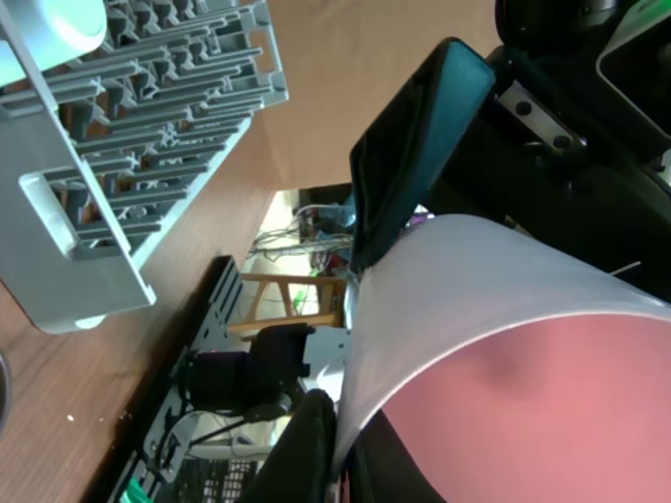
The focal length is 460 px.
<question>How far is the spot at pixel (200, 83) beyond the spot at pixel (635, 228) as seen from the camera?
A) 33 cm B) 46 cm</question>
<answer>A</answer>
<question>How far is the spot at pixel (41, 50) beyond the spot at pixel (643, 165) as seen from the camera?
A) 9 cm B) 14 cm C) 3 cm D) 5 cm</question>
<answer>A</answer>
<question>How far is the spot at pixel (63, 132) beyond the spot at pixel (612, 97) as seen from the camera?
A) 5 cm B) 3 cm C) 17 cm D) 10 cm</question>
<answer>D</answer>
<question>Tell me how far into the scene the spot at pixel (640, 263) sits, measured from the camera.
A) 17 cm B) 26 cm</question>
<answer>A</answer>
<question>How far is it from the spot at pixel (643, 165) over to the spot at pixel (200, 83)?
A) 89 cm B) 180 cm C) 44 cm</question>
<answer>C</answer>
